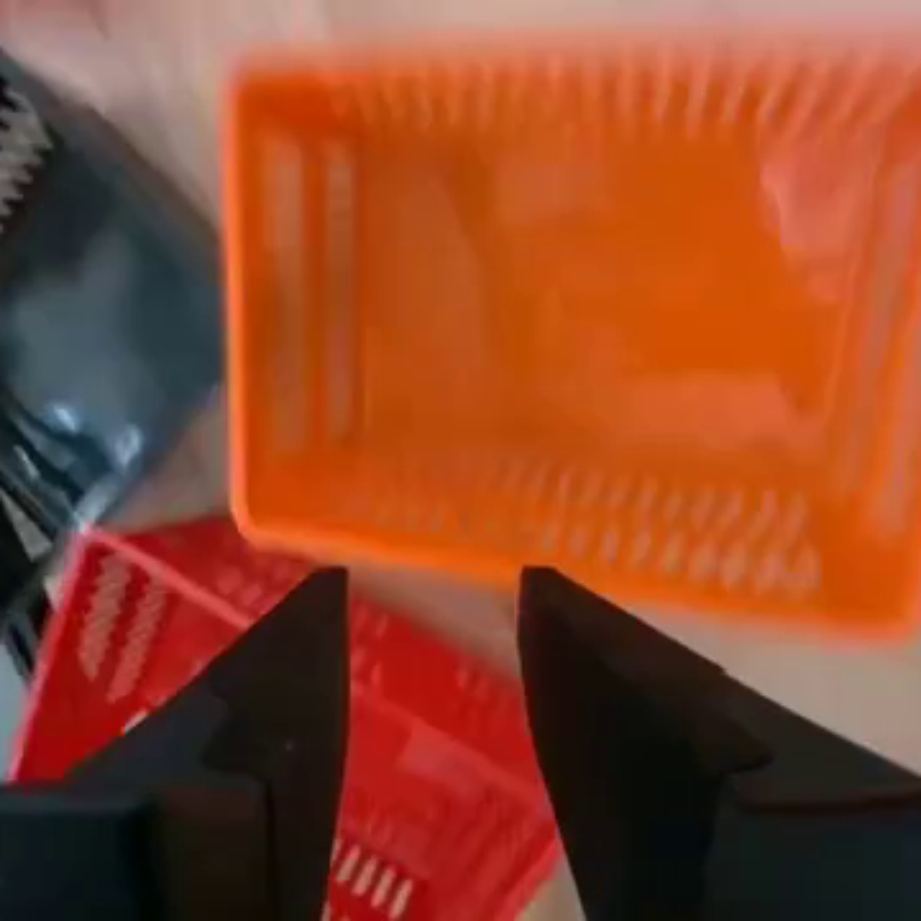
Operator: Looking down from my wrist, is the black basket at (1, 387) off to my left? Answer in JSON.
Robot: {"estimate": true}
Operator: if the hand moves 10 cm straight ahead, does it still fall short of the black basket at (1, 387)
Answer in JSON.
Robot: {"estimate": true}
